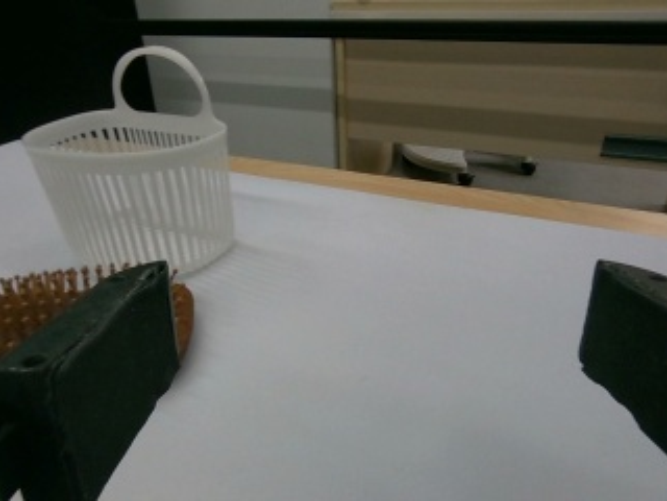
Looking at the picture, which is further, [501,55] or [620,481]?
[501,55]

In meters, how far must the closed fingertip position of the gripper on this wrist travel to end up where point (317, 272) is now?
0.21

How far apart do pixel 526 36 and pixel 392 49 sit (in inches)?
19.01

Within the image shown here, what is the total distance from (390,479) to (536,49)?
1.29m

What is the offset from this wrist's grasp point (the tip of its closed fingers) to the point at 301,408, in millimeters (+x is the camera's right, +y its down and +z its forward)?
(-26, 70, 108)

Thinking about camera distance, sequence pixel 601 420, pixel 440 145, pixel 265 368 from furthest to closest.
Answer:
1. pixel 440 145
2. pixel 265 368
3. pixel 601 420

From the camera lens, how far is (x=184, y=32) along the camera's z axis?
4.028 ft

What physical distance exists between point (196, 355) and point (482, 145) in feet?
4.31

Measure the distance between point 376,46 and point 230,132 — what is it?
0.62m

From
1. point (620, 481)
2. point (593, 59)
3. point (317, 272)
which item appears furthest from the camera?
point (593, 59)

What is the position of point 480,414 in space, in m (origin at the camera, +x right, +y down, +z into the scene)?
(0.069, 0.077, 0.212)

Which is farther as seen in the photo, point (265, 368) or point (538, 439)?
point (265, 368)

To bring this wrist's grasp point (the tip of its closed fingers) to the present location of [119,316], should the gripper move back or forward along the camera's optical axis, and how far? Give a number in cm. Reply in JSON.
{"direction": "back", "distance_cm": 4.2}

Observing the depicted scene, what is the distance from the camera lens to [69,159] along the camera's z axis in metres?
0.27

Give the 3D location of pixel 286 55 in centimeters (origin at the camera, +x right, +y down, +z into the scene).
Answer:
(-15.0, -62.4, 144.8)

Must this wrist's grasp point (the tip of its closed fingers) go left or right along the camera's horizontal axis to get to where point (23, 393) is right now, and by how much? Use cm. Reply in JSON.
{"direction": "left", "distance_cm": 4.8}

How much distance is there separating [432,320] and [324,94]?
1.32 m

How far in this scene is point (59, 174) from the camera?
280mm

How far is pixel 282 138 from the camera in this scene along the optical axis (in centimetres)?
159.6

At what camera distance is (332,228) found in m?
0.38

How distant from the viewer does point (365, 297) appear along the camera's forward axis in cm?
29.5

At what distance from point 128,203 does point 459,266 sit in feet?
0.73

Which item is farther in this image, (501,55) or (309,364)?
(501,55)

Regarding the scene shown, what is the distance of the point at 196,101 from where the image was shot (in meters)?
1.64

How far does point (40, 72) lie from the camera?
1396mm

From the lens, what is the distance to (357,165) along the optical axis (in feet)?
5.50

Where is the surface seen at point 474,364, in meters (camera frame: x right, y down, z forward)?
(0.075, 0.060, 0.239)
